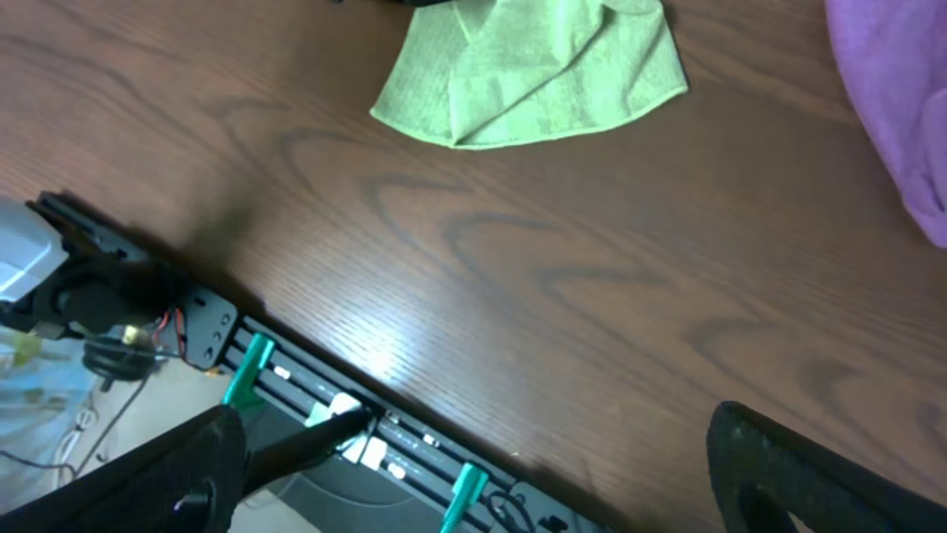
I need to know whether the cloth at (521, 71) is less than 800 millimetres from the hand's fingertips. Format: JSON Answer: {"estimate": true}
